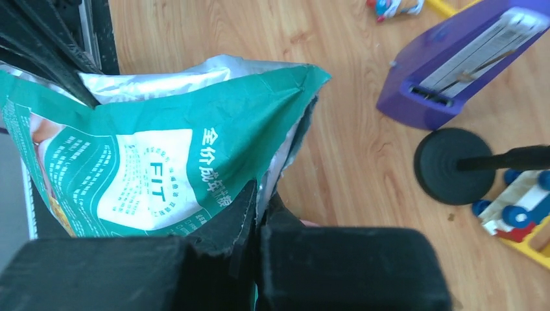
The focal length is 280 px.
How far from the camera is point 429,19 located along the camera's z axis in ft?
1.38

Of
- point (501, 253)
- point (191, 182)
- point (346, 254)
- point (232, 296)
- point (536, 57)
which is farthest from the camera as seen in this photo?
point (536, 57)

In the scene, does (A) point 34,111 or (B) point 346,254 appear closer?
(B) point 346,254

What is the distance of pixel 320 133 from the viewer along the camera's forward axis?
1.342 ft

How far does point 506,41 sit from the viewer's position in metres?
0.24

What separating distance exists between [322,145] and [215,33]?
0.24 meters

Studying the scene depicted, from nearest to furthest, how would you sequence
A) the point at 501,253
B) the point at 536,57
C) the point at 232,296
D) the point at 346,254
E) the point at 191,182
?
the point at 346,254 → the point at 232,296 → the point at 191,182 → the point at 501,253 → the point at 536,57

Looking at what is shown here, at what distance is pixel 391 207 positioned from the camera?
0.39 meters

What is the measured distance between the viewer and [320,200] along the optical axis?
1.307 feet

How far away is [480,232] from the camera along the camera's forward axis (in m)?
0.39

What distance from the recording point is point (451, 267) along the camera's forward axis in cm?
38.2

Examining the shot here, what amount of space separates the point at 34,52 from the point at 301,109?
6.44 inches

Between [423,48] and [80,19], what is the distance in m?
0.51

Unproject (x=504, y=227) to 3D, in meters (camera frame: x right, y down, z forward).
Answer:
(0.287, 0.091, 0.340)

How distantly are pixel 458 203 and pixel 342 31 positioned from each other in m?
0.30

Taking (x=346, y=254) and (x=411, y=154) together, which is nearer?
(x=346, y=254)

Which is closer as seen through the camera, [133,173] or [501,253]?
[133,173]

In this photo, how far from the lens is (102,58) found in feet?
1.43

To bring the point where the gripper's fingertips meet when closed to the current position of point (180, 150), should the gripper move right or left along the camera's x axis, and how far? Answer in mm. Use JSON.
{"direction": "left", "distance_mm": 44}

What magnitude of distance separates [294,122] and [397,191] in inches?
12.65

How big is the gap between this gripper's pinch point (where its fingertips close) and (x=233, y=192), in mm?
15

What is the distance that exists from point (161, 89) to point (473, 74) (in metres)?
0.30

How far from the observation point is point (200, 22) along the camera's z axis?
43.4 centimetres

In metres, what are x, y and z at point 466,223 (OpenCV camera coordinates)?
(0.274, 0.098, 0.388)

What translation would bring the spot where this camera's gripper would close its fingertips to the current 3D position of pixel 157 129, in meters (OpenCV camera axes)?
(-0.060, -0.032, 0.012)

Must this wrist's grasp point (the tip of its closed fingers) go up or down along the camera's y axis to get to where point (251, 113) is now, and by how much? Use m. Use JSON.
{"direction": "up", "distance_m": 0.038}

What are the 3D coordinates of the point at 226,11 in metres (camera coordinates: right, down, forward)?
(-0.071, -0.223, 0.435)
